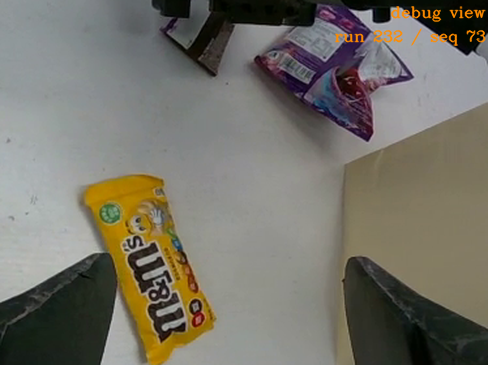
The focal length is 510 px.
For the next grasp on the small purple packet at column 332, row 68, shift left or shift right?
Right
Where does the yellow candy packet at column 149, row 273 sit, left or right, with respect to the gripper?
Left
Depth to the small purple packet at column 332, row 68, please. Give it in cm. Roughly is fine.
50cm
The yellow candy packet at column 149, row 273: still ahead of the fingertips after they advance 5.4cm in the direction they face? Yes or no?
Yes
